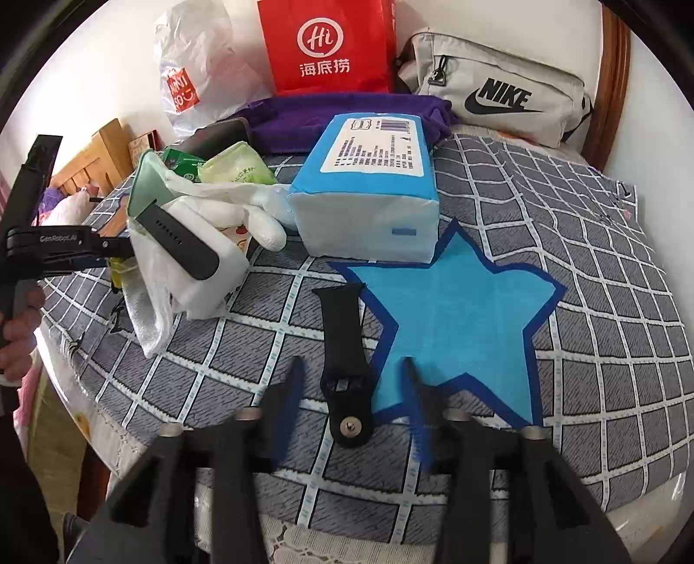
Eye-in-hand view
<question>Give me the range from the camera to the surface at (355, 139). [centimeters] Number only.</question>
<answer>17.9</answer>
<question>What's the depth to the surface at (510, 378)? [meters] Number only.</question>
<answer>0.122</answer>
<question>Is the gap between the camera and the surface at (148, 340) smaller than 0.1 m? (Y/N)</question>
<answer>N.</answer>
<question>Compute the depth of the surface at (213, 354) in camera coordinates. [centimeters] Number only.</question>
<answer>14.9</answer>
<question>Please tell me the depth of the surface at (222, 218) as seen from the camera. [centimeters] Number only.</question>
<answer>16.0</answer>
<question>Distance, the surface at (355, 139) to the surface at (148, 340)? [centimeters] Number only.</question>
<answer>21.4</answer>
